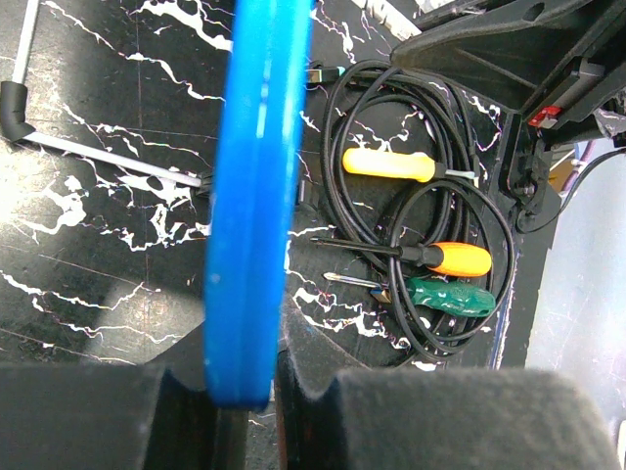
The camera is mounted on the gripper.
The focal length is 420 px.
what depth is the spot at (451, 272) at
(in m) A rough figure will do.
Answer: about 0.33 meters
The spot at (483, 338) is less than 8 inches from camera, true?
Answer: no
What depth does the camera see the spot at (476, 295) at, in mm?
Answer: about 351 millimeters
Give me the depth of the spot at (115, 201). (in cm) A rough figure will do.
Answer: about 21 centimeters
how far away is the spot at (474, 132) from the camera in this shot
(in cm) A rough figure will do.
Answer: about 41 centimeters
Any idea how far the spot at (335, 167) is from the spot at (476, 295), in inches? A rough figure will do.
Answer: about 6 inches
